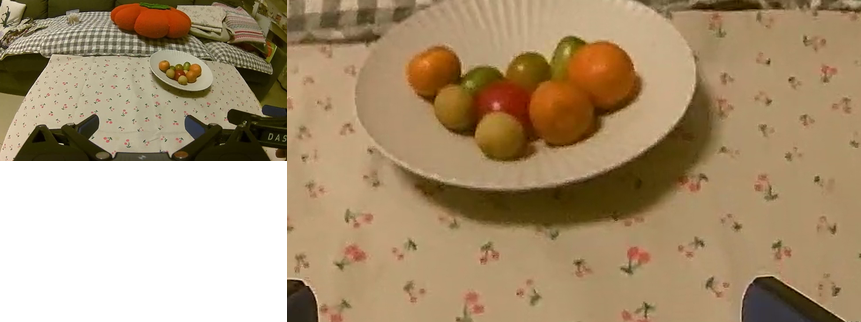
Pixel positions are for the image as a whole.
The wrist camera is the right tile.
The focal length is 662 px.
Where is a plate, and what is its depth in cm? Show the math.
Location: (644, 46)
Edges: (355, 88), (696, 88)
Size in the image = 696 − 355 = 341 px
Physical size ≈ 20.9 cm
Depth = focal length × physical size ÷ size in the image = 662 × 20.9 ÷ 341 = 40.6 cm
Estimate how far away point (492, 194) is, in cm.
37.0
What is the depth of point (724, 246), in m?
0.330
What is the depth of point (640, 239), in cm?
34.0
